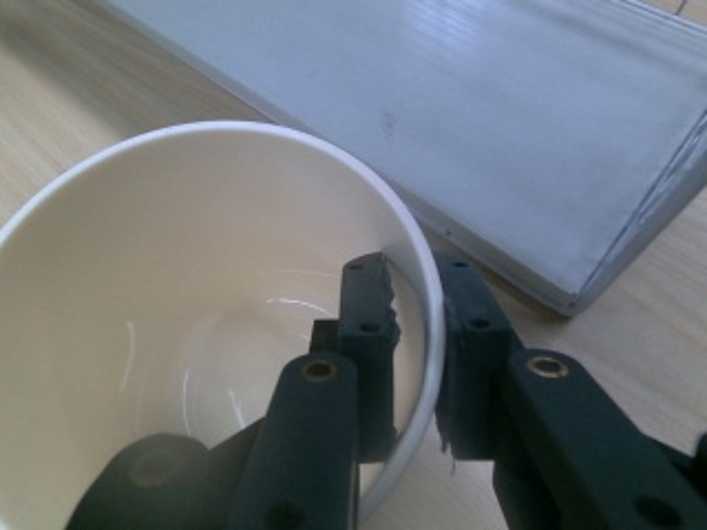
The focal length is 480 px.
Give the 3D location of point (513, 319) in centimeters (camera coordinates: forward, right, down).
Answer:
(17.3, 5.8, 2.0)

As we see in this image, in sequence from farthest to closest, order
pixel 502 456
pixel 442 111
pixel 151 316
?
pixel 442 111 → pixel 151 316 → pixel 502 456

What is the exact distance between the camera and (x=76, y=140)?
0.231m

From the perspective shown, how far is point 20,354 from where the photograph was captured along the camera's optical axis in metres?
0.101

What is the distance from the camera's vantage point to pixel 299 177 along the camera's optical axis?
13.3 cm

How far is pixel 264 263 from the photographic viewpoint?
6.77 inches

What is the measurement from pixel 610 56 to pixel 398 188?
11.6 centimetres

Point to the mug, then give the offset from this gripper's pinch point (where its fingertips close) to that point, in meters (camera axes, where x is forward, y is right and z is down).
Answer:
[149,332], offset (0.050, -0.079, 0.016)

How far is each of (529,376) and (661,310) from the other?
0.438 ft

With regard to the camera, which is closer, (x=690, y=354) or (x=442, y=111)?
(x=690, y=354)

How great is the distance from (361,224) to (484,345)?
61 millimetres

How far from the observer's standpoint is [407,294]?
10.3 cm

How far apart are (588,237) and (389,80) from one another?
107mm

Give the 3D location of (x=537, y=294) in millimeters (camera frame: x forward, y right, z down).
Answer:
(170, 66, 11)

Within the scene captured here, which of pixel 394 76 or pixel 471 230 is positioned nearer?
pixel 471 230

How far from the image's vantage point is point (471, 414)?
0.078 meters

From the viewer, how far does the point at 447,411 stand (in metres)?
0.080

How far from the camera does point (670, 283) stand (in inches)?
6.87
